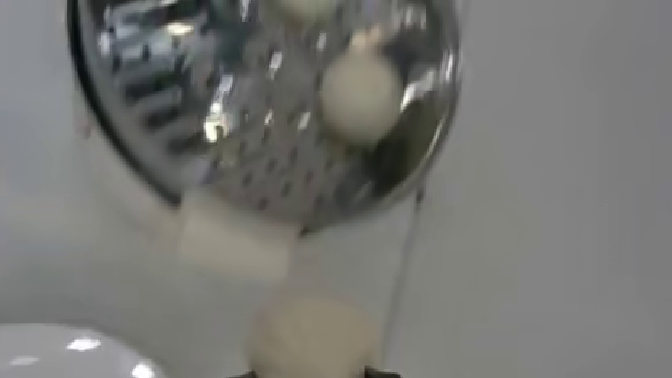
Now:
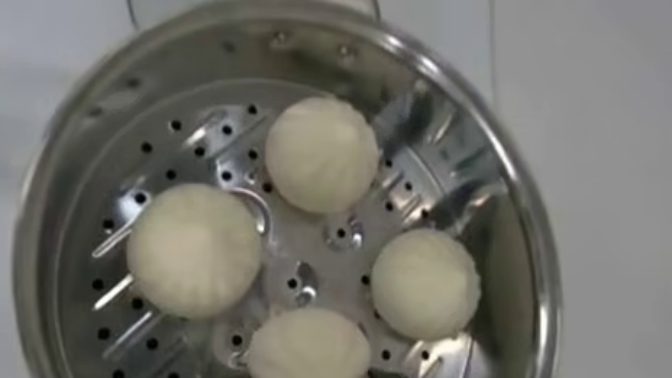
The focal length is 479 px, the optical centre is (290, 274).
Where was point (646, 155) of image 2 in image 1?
[559, 112]
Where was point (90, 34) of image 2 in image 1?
out of view
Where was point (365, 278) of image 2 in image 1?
[316, 79]
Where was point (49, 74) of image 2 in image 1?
out of view
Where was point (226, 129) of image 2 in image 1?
out of view
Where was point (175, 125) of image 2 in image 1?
out of view
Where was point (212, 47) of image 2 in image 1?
out of view
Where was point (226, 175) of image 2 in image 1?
out of view
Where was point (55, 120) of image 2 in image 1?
out of view
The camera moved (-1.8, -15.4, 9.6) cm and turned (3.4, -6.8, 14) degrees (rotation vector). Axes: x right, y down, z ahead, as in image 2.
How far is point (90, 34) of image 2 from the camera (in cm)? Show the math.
Match in image 1: out of view, so can't triangulate
Depth by eye: about 45.3 cm
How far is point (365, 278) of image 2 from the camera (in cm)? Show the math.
Match in image 1: (316, 79)
Lens distortion: small
Corrected for the turn = (316, 79) rotated by (-3.4, 6.8, -14) degrees = (328, 102)
Disparity in y = 102 - 278 = -176 px
Pixels from centre = 102 - 274 = -172 px
Depth = (focal length * move down - pixels from centre * move ahead) / disparity = (479 * (-15.4) - (-172) * 9.6) / (-176) = (-7376.6 - (-1651.2)) / (-176) = -5725.4 / (-176) = 32.5 cm
